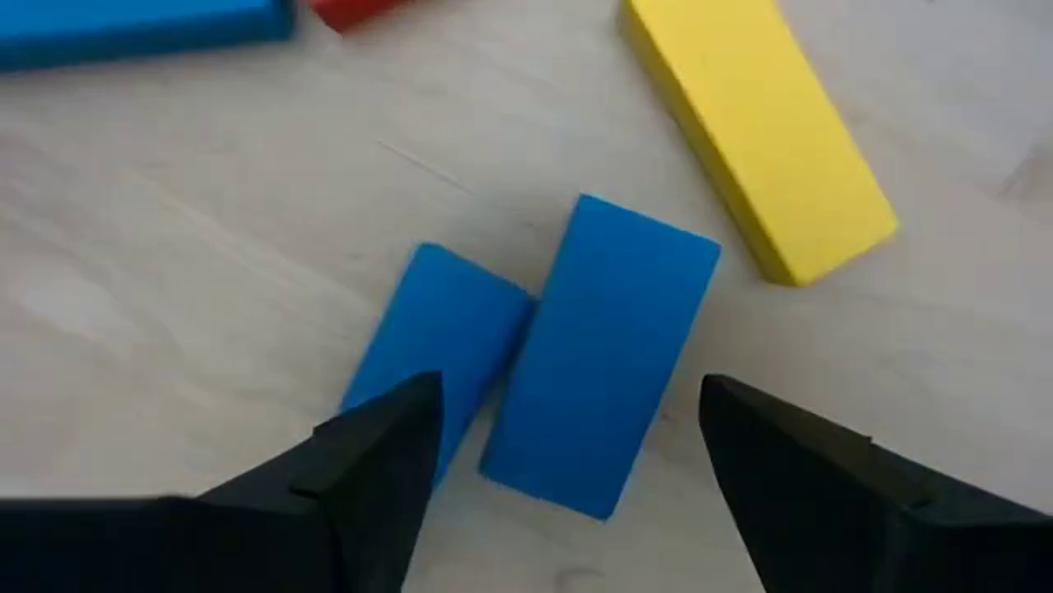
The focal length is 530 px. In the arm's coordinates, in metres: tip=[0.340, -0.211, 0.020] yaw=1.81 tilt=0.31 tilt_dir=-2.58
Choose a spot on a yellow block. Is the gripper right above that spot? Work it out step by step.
Yellow block: at (757, 122)
Going straight down, the gripper lands at: (580, 389)
Offset right in the picture ≈ 0.036 m
Offset up in the picture ≈ 0.056 m
Picture right, in the arm's axes = (cos(yaw), sin(yaw)) = (cos(1.81), sin(1.81)) = (-0.237, 0.972)
Picture up, in the arm's axes = (-sin(yaw), cos(yaw)) = (-0.972, -0.237)
Move = offset right × picture right + offset up × picture up = 0.036 × (-0.237, 0.972) + 0.056 × (-0.972, -0.237) = (-0.063, 0.022) m
Target = tip + move = (0.340, -0.211) + (-0.063, 0.022) = (0.277, -0.189) m
Length of the move = √((-0.063)² + 0.022²) = 0.067 m
Lined up (within 0.02 m)? 0.067 ≥ 0.02, so no
